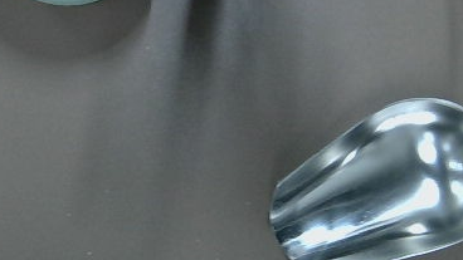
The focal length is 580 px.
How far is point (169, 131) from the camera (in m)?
0.417
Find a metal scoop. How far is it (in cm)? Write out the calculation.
Pixel: (410, 182)
Edges: (403, 100), (441, 248)
Size in pixels = sqrt((441 - 403)^2 + (248 - 100)^2) = 153 px
Actual size: about 9.7 cm
Depth = focal length * actual size / size in pixels = 580 * 9.7 / 153 = 36.8 cm
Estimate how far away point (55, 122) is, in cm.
41.9
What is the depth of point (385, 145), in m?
0.375
